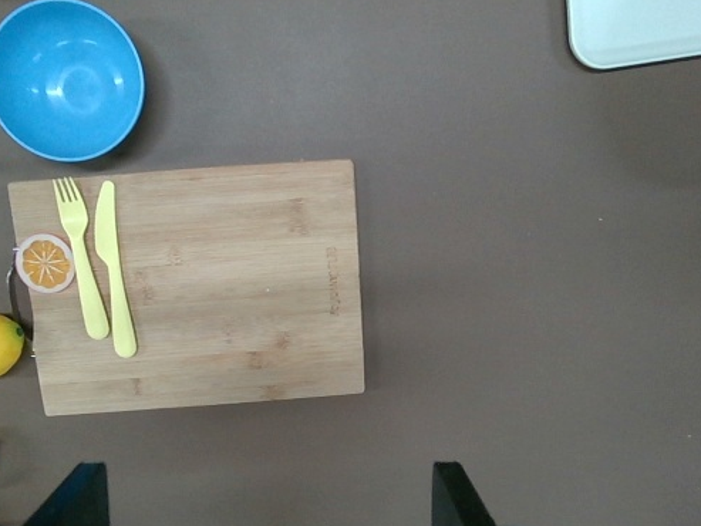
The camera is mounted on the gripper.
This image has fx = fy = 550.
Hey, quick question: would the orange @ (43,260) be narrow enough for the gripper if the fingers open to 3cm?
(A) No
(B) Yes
A
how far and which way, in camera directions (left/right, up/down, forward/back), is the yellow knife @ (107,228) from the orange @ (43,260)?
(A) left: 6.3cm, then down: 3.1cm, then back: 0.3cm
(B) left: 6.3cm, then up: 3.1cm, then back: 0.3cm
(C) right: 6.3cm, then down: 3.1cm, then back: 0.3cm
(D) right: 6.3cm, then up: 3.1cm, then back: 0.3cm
D
